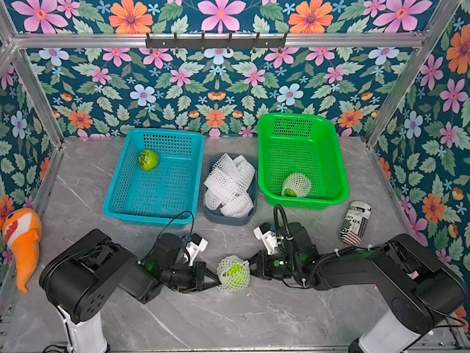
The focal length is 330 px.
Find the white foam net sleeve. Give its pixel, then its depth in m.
(302, 185), 0.999 m
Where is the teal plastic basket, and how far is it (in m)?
(170, 193), 1.066 m
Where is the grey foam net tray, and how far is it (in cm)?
(252, 190), 104.1 cm
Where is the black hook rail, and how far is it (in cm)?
(150, 43), 92.3 cm
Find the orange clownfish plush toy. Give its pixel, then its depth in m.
(23, 229), 0.903 m
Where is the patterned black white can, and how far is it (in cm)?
(357, 213), 99.0 cm
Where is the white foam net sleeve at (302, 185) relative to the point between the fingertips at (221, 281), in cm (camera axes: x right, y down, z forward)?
25.4, -25.0, 12.2
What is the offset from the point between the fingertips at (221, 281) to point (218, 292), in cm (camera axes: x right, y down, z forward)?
-0.9, 2.8, -0.5
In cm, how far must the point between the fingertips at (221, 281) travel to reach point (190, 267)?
10.4
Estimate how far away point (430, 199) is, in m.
0.970
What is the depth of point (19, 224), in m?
0.905
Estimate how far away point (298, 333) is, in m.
0.812
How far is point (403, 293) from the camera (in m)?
0.471
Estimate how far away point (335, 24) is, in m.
0.928
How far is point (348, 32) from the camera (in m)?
0.946
